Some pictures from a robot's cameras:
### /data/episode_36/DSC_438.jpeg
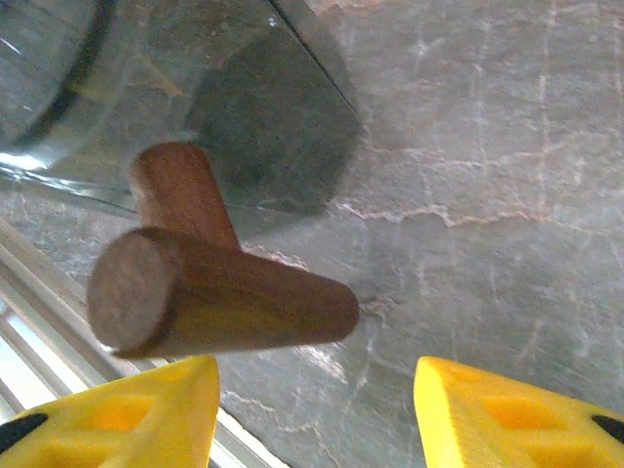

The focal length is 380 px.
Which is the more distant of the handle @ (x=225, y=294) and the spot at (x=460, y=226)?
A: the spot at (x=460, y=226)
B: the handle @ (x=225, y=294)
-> A
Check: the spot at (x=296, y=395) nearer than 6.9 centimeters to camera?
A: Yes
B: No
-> B
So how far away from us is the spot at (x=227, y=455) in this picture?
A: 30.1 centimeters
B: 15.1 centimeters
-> B
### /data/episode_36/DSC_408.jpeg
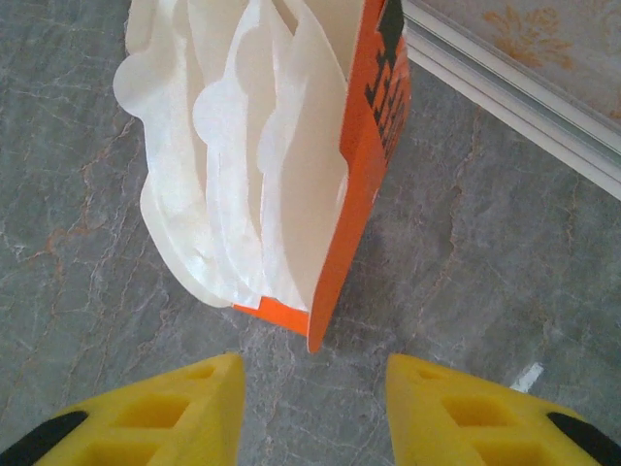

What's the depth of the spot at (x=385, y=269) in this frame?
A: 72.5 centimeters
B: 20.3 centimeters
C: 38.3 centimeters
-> B
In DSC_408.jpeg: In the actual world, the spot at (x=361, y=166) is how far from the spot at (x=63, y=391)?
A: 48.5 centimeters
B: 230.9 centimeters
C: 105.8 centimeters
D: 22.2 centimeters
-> D
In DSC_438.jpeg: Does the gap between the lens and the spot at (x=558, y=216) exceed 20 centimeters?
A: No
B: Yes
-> A
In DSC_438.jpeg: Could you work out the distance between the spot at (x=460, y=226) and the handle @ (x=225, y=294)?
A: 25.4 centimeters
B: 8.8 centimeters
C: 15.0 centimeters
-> B
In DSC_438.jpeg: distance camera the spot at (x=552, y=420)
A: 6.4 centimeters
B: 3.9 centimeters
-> A
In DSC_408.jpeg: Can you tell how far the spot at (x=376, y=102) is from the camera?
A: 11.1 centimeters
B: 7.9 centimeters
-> A
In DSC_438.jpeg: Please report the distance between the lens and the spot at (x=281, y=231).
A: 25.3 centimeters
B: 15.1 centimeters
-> B
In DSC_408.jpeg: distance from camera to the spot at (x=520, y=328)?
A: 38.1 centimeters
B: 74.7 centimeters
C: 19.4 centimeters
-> C
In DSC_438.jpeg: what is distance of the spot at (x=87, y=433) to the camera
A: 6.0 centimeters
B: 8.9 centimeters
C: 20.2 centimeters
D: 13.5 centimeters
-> A
